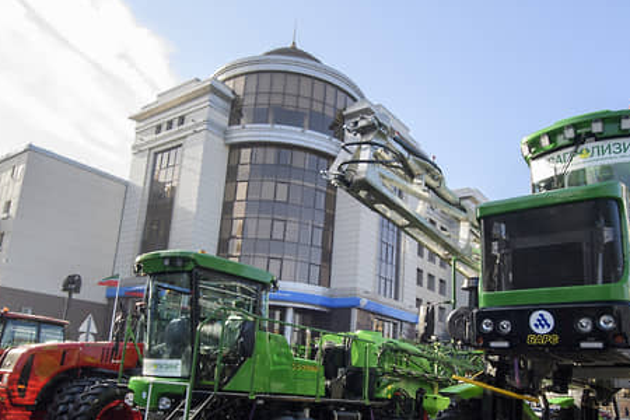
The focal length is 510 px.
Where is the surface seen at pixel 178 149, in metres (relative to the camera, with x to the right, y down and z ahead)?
(-9.63, -4.15, 37.80)

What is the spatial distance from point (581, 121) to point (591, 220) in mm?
1653

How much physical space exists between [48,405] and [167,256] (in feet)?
16.5

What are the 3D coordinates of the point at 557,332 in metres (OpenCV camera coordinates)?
(2.01, 1.01, 4.05)

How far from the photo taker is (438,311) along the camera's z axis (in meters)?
5.90

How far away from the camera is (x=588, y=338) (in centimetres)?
390

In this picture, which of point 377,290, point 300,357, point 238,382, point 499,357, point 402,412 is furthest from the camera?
point 377,290

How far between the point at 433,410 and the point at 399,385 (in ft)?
4.19

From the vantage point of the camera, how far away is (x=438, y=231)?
322 inches

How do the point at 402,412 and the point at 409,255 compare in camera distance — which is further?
the point at 409,255

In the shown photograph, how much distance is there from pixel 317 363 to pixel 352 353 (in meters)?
1.20

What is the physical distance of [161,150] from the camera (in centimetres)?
3924

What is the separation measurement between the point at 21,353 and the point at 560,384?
9.08 metres

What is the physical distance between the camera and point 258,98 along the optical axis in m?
37.1

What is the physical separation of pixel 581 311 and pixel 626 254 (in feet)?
2.04

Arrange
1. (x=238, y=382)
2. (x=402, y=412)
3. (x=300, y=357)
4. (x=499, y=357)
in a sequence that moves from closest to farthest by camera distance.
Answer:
1. (x=499, y=357)
2. (x=238, y=382)
3. (x=300, y=357)
4. (x=402, y=412)

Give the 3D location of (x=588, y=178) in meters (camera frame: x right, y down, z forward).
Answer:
(2.88, -0.32, 5.35)

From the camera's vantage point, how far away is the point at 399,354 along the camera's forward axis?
31.7 ft

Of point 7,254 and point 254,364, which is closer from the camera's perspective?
point 254,364

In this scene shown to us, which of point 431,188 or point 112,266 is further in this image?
point 112,266

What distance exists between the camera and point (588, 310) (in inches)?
157

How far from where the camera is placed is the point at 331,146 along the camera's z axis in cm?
3517

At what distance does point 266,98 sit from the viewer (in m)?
36.9
